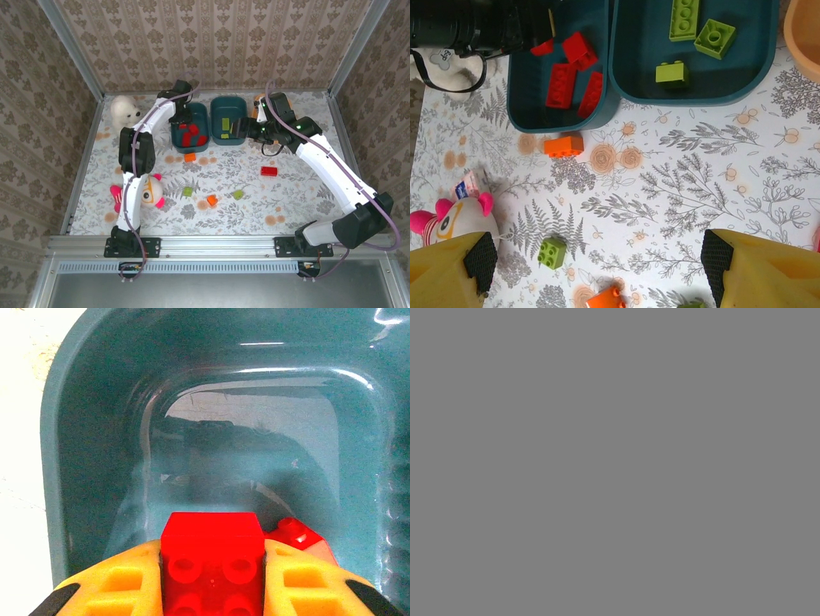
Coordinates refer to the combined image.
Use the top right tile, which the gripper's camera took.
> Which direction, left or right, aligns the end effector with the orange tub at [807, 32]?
right
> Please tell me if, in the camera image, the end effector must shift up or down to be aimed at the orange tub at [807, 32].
up
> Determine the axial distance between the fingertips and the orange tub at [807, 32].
223 millimetres
